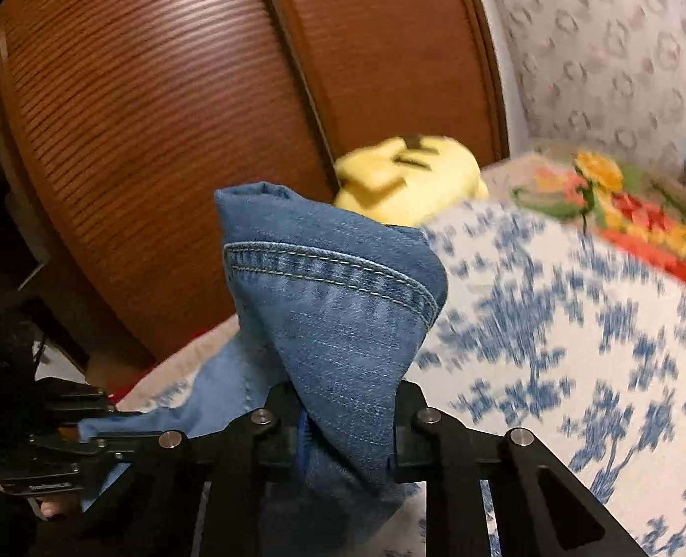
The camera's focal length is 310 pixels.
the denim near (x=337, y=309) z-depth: 9.1 centimetres
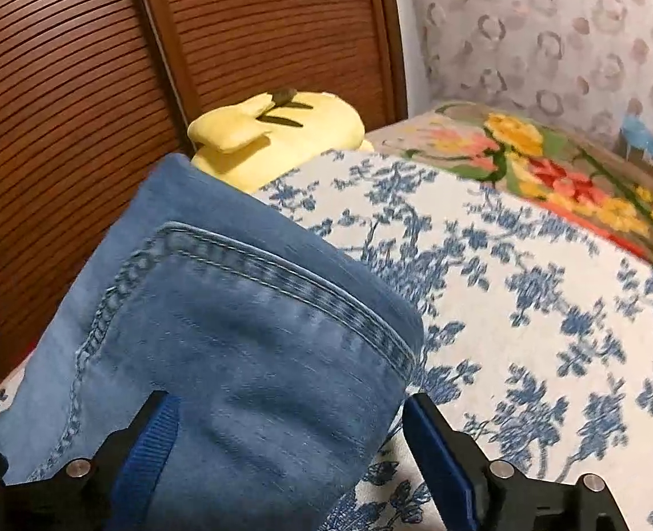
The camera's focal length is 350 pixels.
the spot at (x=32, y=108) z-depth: 41.1 centimetres
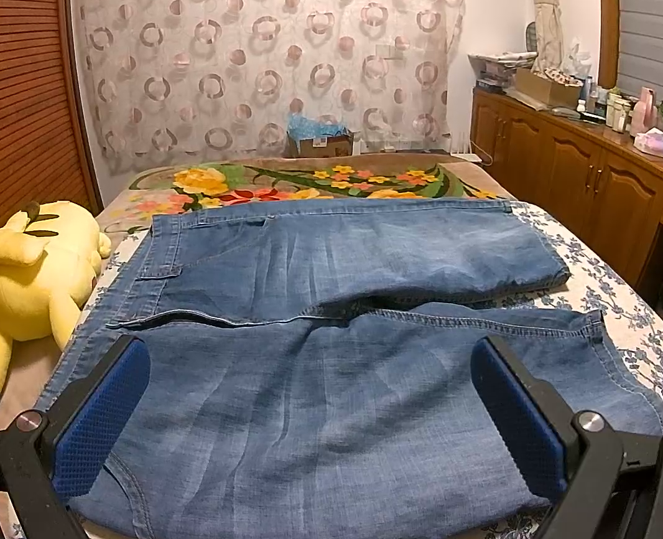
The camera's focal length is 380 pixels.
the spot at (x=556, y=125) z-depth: 147.6 centimetres
